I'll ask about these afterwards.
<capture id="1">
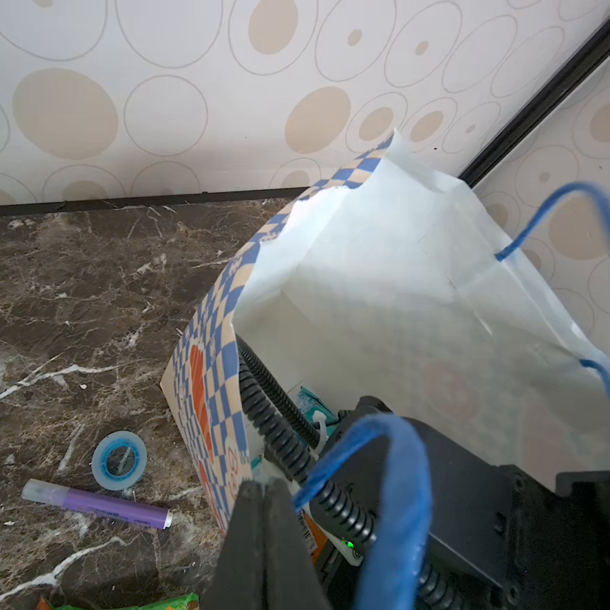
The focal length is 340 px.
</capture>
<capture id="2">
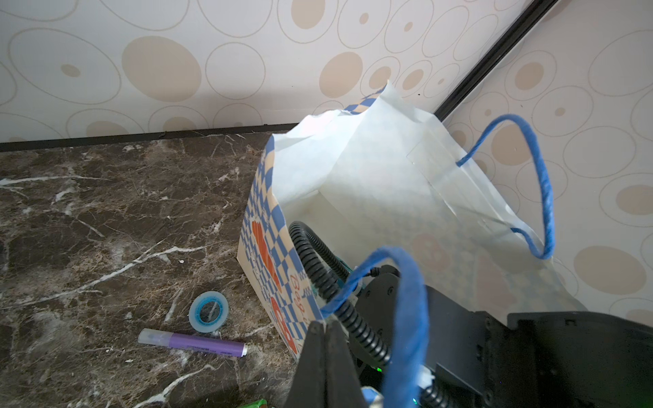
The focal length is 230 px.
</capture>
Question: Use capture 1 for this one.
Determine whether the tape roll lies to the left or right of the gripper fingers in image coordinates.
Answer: Left.

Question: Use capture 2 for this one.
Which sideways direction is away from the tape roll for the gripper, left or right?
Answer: Right.

